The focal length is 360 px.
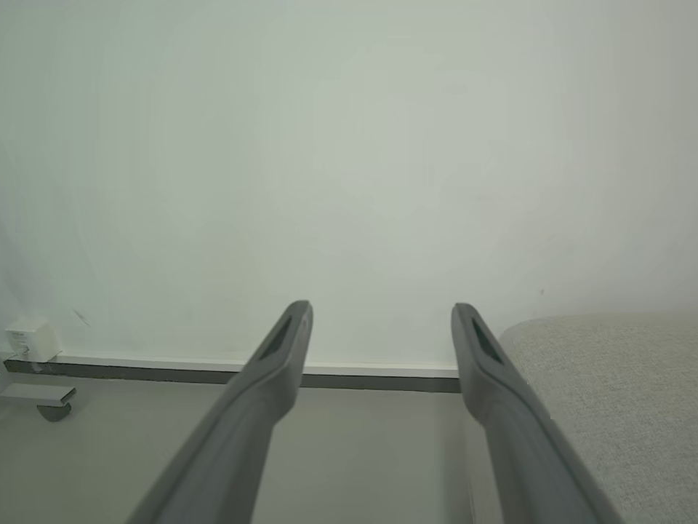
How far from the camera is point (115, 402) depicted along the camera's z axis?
33.57 inches

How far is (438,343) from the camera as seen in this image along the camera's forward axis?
742mm

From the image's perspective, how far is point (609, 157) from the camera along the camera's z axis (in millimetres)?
552

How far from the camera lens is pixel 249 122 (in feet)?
2.130

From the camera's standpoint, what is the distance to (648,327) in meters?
0.355

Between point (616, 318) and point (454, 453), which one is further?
point (454, 453)

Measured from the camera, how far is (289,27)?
1.914 feet

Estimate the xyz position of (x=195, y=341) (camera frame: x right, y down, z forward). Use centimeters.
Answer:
(-35.7, 18.7, 85.4)

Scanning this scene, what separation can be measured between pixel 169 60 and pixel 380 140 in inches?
14.64

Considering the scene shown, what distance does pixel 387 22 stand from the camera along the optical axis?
554 millimetres

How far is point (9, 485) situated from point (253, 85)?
85.1cm

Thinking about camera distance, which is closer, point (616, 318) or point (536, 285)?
point (616, 318)

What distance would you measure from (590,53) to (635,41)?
0.063 meters

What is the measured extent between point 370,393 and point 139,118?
707mm

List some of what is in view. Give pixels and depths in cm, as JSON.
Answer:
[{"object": "metal leg", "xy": [39, 396], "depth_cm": 78.2}, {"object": "plain white wall", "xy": [387, 146], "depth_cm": 61.9}]

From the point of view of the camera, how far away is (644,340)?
333mm

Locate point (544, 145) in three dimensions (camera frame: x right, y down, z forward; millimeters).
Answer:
(321, -193, 567)

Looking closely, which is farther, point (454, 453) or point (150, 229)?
point (150, 229)
